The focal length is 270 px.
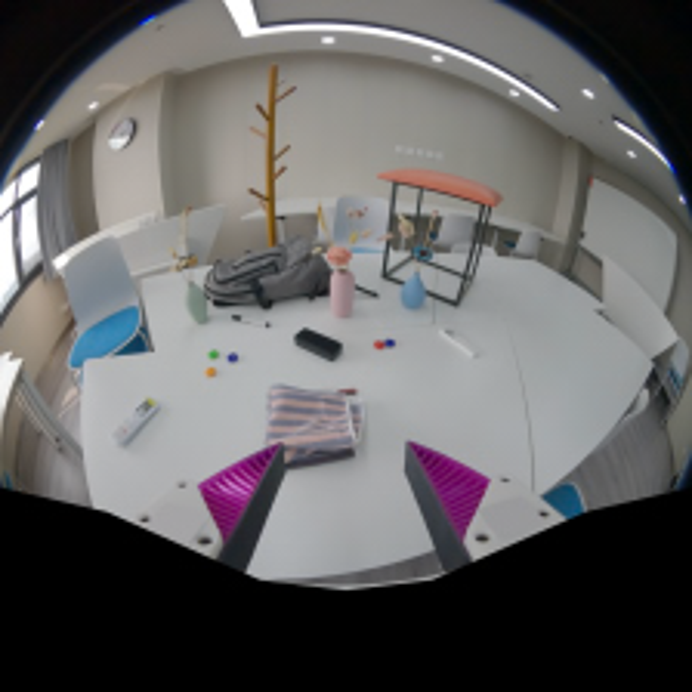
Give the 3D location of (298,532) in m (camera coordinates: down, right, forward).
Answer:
(0.323, -0.083, 0.377)

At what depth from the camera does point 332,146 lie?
2167 millimetres

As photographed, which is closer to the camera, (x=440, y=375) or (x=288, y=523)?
(x=288, y=523)

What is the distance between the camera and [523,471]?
0.460m

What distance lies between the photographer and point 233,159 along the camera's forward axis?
2031 mm

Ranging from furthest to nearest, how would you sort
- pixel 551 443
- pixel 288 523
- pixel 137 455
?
pixel 551 443 > pixel 137 455 > pixel 288 523

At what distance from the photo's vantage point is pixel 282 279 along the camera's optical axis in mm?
872

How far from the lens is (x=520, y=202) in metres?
2.747

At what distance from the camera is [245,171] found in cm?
215.6

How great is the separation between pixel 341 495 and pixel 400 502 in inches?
4.30

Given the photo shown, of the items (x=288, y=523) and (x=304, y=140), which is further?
(x=304, y=140)

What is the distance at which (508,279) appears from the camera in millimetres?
1272

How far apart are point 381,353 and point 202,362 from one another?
1.659ft

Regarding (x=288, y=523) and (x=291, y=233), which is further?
(x=291, y=233)

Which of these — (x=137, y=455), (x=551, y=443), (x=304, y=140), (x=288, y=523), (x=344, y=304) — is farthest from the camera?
(x=304, y=140)

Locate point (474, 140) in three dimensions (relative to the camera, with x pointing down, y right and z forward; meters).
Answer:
(-2.392, 1.495, 2.175)

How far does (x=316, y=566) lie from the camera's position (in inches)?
12.90

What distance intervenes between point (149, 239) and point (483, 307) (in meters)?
1.935

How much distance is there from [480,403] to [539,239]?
3.301 metres

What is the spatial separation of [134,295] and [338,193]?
88.33 inches

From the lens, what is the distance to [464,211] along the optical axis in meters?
2.728

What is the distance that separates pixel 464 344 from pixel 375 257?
710 millimetres

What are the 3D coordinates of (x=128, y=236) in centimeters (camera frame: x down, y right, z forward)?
(-70.9, -142.3, 119.5)
